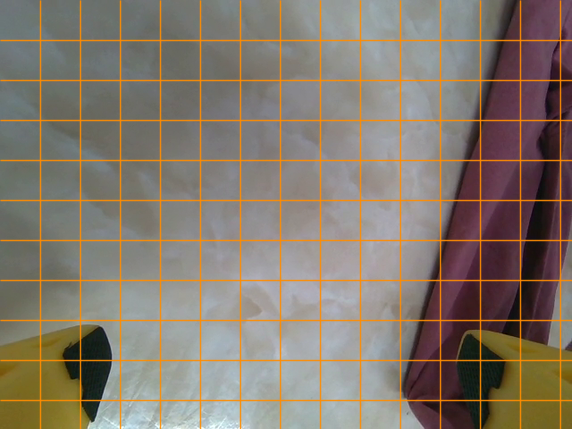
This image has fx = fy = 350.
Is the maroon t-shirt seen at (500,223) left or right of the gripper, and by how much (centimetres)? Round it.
14 centimeters right
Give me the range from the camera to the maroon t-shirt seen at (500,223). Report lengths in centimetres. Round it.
23 centimeters
